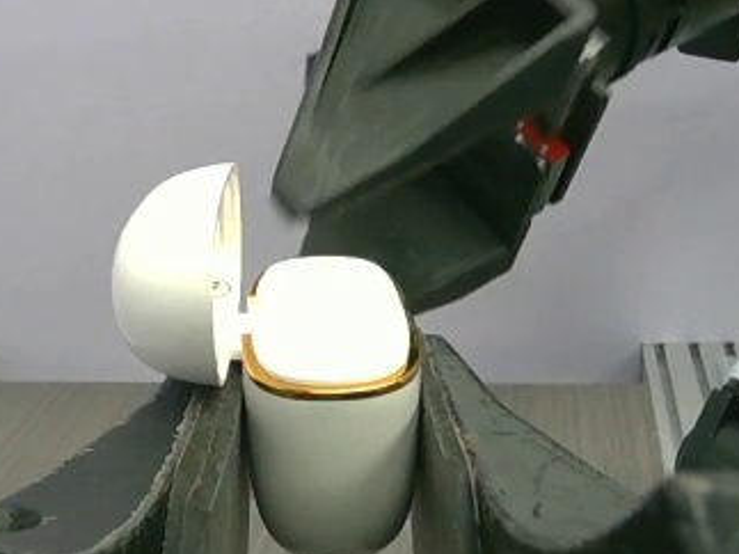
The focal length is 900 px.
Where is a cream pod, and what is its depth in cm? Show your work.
Pixel: (321, 337)
Endpoints: (162, 183), (408, 508)
Size in the image = √((408 - 162)² + (508 - 183)²) = 408 px
Actual size ≈ 5.2 cm
Depth = focal length · actual size / size in the image = 900 · 5.2 / 408 = 11.5 cm
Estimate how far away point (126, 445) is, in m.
0.094
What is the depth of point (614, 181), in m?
0.767
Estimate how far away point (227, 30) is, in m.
0.770
